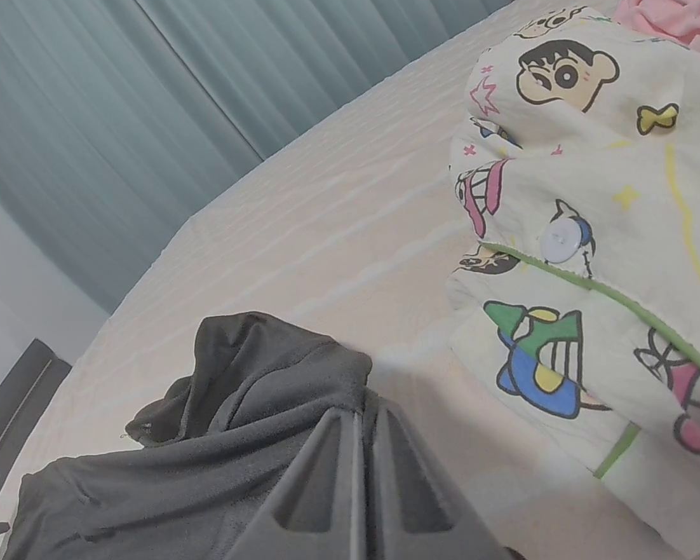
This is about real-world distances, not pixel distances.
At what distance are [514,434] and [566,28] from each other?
0.185m

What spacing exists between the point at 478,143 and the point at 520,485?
162 millimetres

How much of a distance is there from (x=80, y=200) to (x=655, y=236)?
2296mm

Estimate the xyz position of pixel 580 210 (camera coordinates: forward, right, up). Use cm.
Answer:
(8.9, 7.3, 2.0)

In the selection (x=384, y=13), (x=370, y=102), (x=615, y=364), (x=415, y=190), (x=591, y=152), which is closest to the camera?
(x=615, y=364)

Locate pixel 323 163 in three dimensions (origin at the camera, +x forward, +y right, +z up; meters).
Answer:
(0.552, -0.047, 0.203)

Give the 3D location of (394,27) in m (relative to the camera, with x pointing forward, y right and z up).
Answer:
(1.098, 0.180, 1.018)

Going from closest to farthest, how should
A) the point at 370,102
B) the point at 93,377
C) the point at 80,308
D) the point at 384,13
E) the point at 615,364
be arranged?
the point at 615,364 < the point at 93,377 < the point at 370,102 < the point at 384,13 < the point at 80,308

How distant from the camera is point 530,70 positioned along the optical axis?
0.113 meters

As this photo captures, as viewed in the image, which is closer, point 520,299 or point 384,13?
point 520,299

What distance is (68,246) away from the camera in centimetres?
176.3

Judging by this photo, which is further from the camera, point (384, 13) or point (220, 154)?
point (220, 154)

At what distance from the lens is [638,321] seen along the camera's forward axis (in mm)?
69

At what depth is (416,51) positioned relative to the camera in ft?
3.785

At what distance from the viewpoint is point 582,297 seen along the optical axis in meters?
0.085

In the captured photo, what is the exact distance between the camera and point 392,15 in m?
1.069

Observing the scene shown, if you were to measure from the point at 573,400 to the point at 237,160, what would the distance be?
1.594m

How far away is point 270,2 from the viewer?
1026 millimetres

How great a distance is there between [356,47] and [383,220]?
4.093ft

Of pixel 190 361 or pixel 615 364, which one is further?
pixel 190 361

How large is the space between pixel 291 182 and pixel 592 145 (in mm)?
556

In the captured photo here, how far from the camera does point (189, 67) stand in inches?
46.07

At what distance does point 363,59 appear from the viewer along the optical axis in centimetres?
117.4
